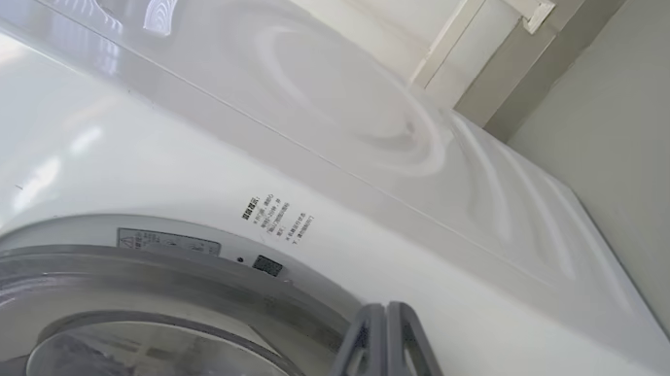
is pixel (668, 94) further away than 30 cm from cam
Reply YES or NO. YES.
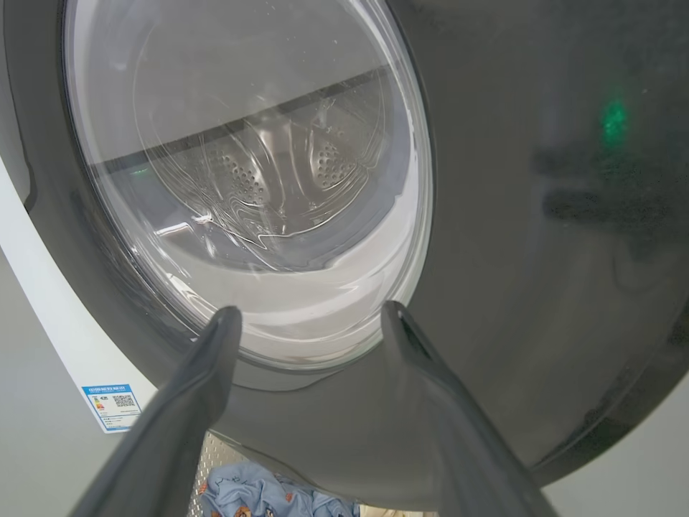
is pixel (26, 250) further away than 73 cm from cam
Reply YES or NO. NO.
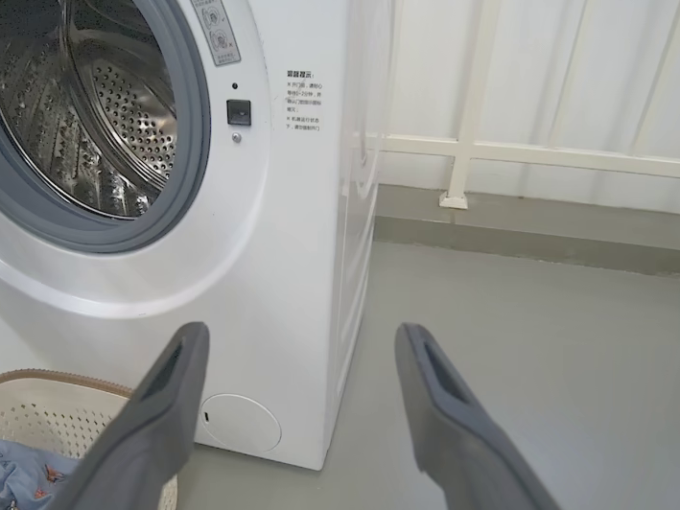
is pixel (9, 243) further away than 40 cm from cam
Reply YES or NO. YES.
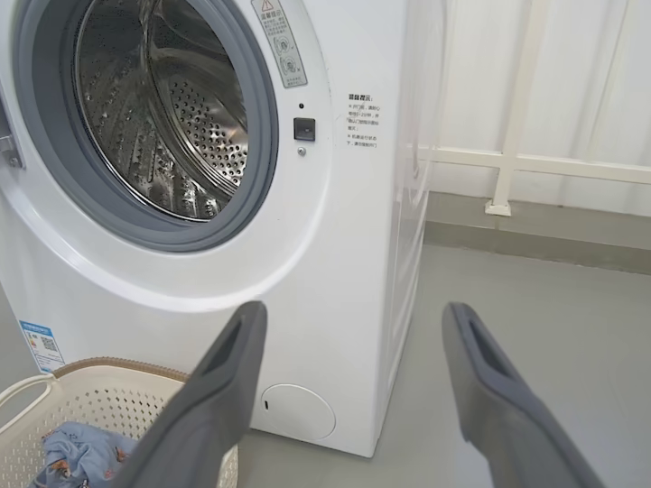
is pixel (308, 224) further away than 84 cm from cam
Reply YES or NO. NO.
